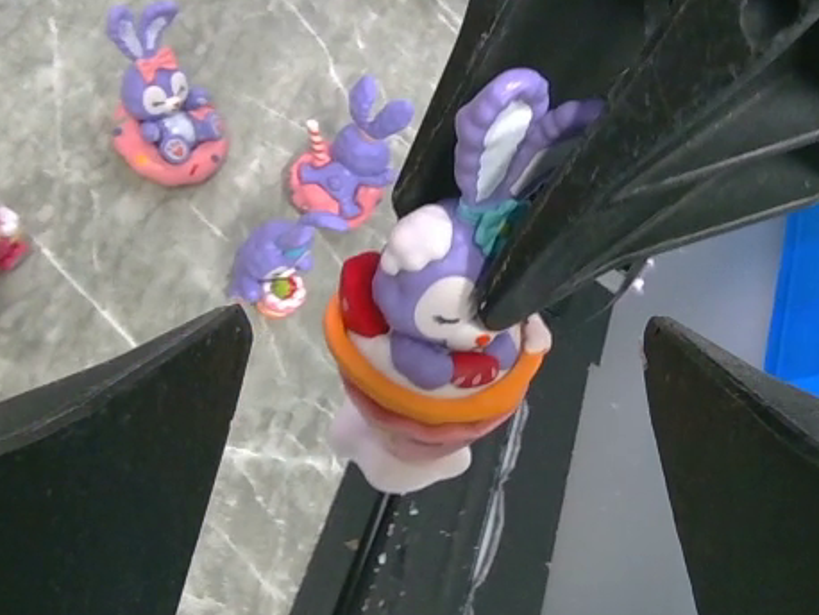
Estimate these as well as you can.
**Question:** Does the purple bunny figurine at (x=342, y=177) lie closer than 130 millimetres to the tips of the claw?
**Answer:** no

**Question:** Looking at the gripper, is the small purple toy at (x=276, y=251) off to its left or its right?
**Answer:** left

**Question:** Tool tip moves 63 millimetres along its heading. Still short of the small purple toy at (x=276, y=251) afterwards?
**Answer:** yes

